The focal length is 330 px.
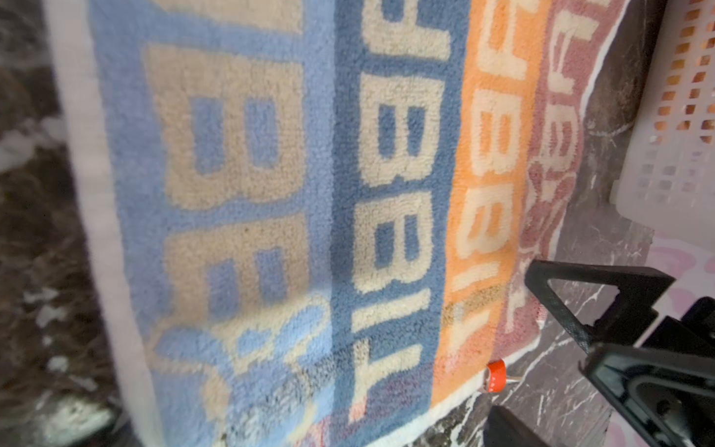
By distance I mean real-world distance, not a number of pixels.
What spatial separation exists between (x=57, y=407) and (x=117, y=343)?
0.068 ft

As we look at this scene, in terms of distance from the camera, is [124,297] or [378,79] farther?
[378,79]

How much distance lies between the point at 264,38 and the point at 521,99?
13.2 centimetres

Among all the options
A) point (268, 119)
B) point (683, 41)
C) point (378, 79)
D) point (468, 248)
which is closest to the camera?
point (268, 119)

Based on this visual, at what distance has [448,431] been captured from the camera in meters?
0.22

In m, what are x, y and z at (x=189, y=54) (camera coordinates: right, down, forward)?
(-0.039, -0.036, 0.073)

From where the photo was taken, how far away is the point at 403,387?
0.16 meters

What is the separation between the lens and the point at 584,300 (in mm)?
353

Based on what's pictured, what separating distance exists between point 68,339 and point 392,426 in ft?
0.47

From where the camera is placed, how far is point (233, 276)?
0.09m

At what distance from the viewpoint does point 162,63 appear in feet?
0.23

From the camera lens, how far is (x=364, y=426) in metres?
0.15

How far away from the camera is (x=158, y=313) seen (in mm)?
79

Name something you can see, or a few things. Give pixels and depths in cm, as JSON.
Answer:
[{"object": "towel", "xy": [295, 170], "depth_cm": 9.6}]

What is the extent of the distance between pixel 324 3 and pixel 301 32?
0.01 m

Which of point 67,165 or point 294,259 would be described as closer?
point 67,165

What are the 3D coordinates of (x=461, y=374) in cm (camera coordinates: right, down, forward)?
(5.9, 8.2, 19.7)

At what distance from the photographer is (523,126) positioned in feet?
0.58
